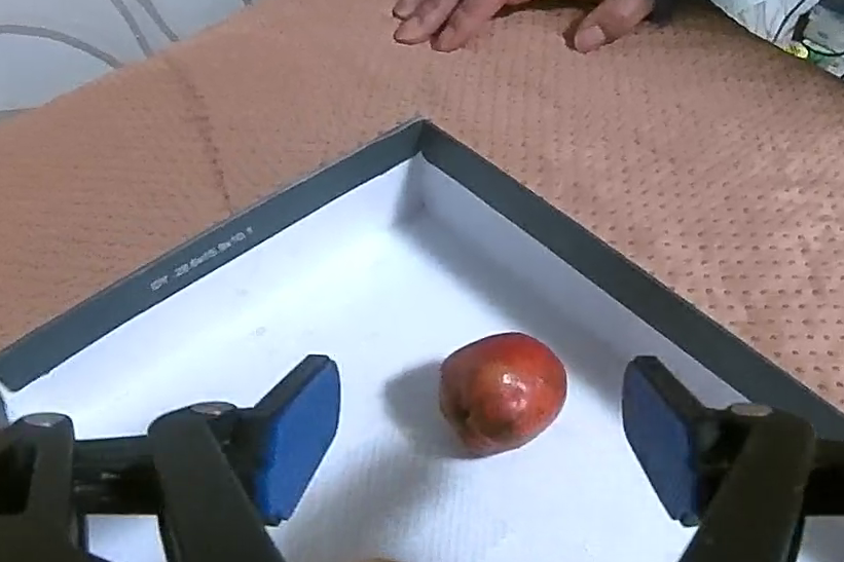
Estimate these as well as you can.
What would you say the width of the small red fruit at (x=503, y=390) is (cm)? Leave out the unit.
3.6
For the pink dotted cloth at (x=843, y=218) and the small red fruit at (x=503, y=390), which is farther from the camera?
pink dotted cloth
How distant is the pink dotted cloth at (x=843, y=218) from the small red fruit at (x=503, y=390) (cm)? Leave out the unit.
17.9
